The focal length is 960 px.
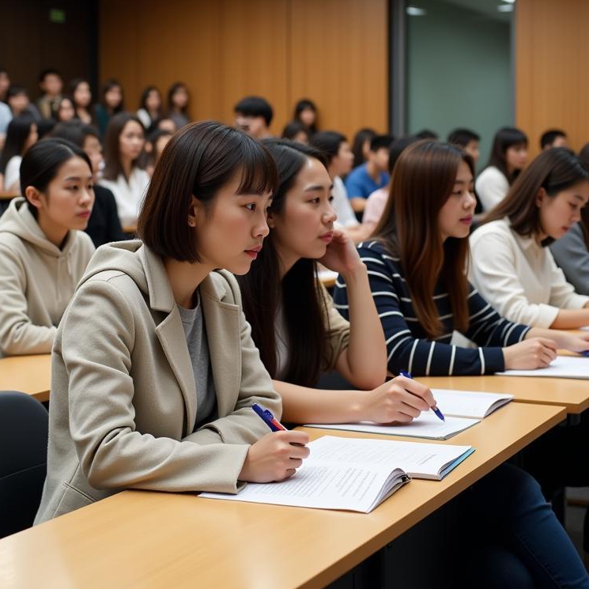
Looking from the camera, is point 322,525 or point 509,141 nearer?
point 322,525

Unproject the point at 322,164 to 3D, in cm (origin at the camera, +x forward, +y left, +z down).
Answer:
(227, -7, -31)

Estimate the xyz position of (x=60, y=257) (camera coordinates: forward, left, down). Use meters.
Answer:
(3.09, 0.76, -0.12)

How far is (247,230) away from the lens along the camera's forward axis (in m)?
1.69

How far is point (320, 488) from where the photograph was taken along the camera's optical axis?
1532mm

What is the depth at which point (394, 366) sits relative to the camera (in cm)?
256

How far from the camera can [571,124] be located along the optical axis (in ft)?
29.7

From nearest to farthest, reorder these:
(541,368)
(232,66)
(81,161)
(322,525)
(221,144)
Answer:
(322,525) → (221,144) → (541,368) → (81,161) → (232,66)

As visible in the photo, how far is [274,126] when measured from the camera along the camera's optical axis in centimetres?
1055

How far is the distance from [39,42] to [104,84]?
3.17 ft

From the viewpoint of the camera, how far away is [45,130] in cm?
631

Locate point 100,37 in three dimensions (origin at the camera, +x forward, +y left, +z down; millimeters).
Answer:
(11613, 2392, -3159)

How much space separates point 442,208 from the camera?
267 centimetres

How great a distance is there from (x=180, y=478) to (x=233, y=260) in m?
0.39

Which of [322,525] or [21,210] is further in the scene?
[21,210]

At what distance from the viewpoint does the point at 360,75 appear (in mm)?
10002

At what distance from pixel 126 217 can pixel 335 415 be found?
4.35 m

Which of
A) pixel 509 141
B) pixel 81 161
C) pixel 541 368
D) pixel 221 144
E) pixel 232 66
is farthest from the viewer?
pixel 232 66

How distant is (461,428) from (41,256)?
1659 mm

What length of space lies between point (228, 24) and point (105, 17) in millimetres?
1793

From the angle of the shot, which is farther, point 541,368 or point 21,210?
point 21,210

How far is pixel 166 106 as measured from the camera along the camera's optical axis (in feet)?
36.5

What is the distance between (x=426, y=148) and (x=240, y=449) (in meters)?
1.37
